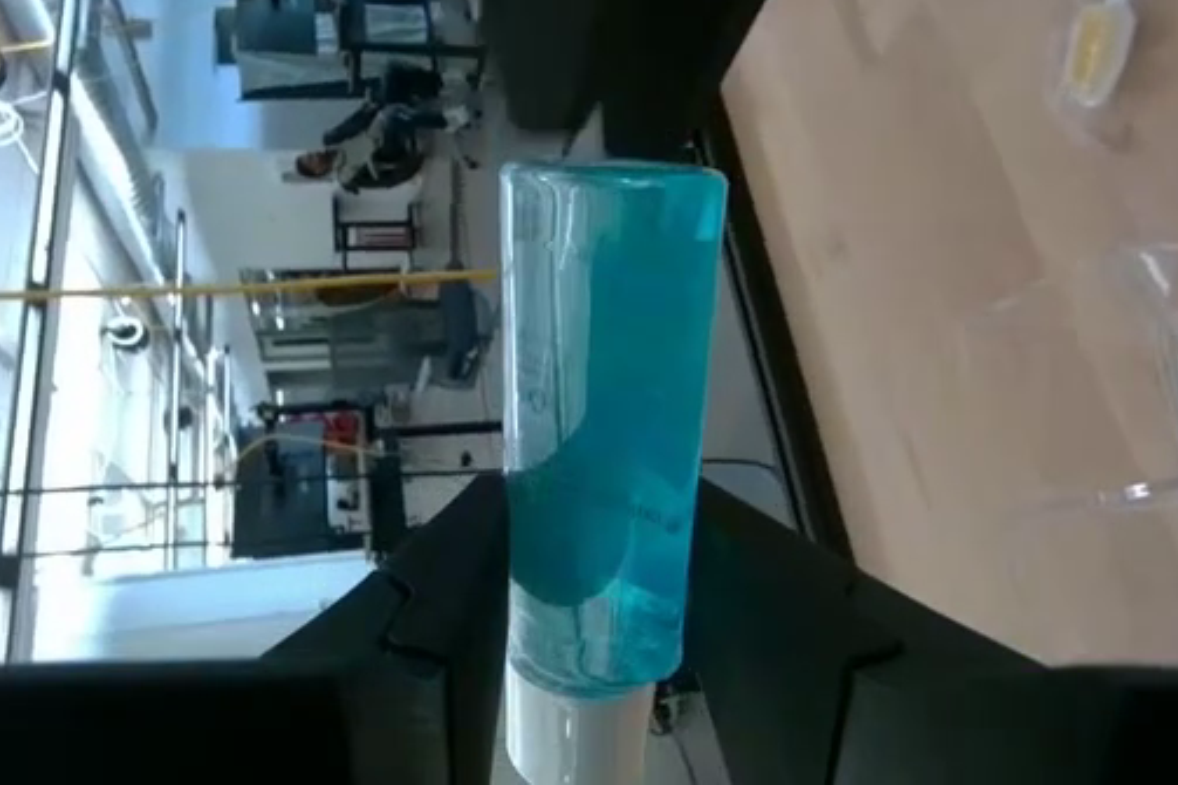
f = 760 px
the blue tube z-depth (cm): 8.3
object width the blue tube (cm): 2.4
